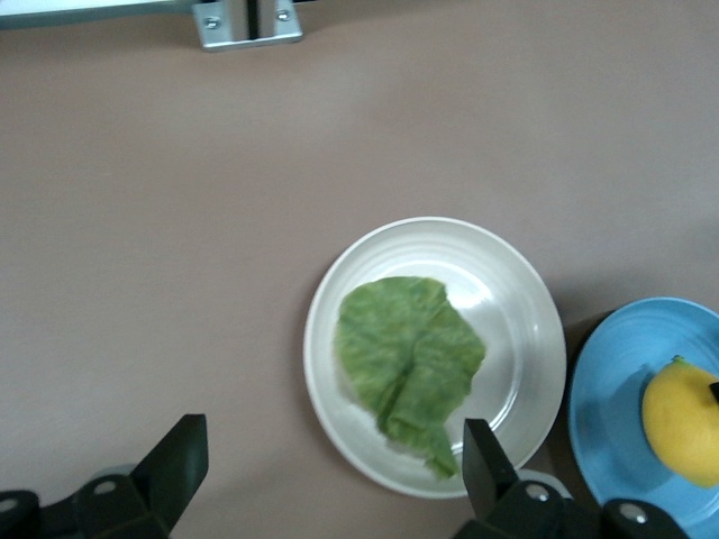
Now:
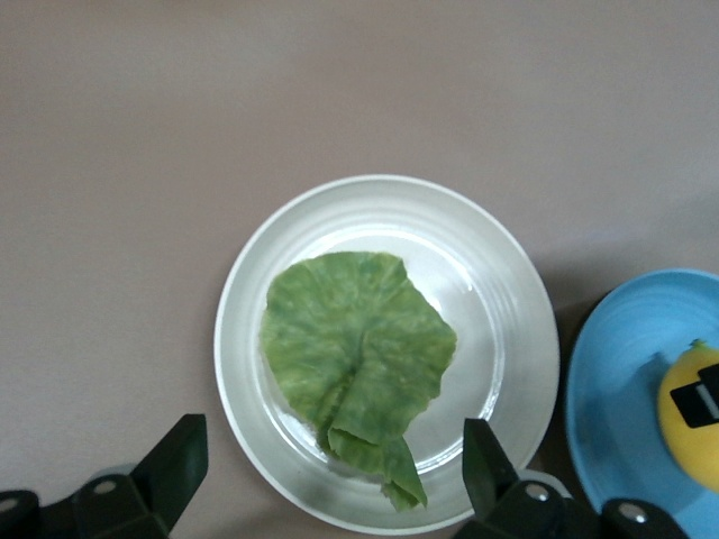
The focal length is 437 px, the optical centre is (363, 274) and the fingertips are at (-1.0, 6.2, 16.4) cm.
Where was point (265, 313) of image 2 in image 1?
[337, 325]
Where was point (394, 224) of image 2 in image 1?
[438, 253]
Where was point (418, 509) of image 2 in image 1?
[453, 479]
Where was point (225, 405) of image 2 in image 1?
[313, 397]
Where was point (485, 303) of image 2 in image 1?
[509, 321]
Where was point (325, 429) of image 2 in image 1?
[384, 416]
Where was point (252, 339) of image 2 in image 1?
[327, 345]
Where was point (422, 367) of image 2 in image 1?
[458, 371]
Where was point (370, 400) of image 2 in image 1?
[420, 395]
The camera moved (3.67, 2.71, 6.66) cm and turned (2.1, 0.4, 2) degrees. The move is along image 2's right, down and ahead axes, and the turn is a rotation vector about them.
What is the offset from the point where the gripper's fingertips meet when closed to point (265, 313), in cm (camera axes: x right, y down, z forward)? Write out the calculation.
In image 1: (337, 325)
Lens distortion: small
Corrected for the turn = (337, 325) rotated by (-2.1, -0.4, -2) degrees = (336, 342)
Parallax in x = 336 - 265 = 71 px
Pixels from centre = 336 - 363 = -27 px
Depth = (focal length * move right - pixels from centre * move ahead) / parallax = (437 * 3.67 - (-27) * 6.66) / 71 = (1603.79 - (-179.82)) / 71 = 1783.61 / 71 = 25.1 cm
Right of the camera = (x - centre x) * depth / focal length = (265 - 363) * 25.1 / 437 = -5.6 cm
Down from the camera = (y - centre y) * depth / focal length = (313 - 274) * 25.1 / 437 = 2.2 cm
Offset = (right, down, depth) - fingertips = (-5.6, 2.2, 25.1) - (-1.0, 6.2, 16.4) = (-4.6, -4.0, 8.7) cm
If I closed now, would that point be between the fingertips? no
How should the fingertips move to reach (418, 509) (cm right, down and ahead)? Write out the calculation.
In image 1: (453, 479)
Lens distortion: small
Corrected for the turn = (453, 479) rotated by (-2.1, -0.4, -2) degrees = (459, 495)
Parallax in x = 459 - 418 = 41 px
Pixels from centre = 459 - 363 = 96 px
Depth = (focal length * move right - pixels from centre * move ahead) / parallax = (437 * 3.67 - 96 * 6.66) / 41 = (1603.79 - 639.36) / 41 = 964.43 / 41 = 23.5 cm
Right of the camera = (x - centre x) * depth / focal length = (418 - 363) * 23.5 / 437 = 3.0 cm
Down from the camera = (y - centre y) * depth / focal length = (509 - 274) * 23.5 / 437 = 12.6 cm
Offset = (right, down, depth) - fingertips = (3.0, 12.6, 23.5) - (-1.0, 6.2, 16.4) = (4.0, 6.4, 7.1) cm
If I closed now, would that point be between the fingertips? no
